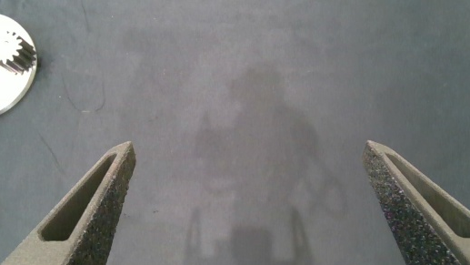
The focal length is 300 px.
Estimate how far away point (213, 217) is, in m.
0.323
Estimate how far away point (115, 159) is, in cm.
10.9
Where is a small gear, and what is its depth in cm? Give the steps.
Pixel: (10, 51)
Opposite edges: (1, 65), (22, 39)
Size in pixels = sqrt((22 - 1)^2 + (65 - 39)^2) = 33 px
Actual size: about 3.8 cm
Depth = focal length * actual size / size in pixels = 300 * 3.8 / 33 = 34.5 cm
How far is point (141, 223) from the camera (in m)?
0.325
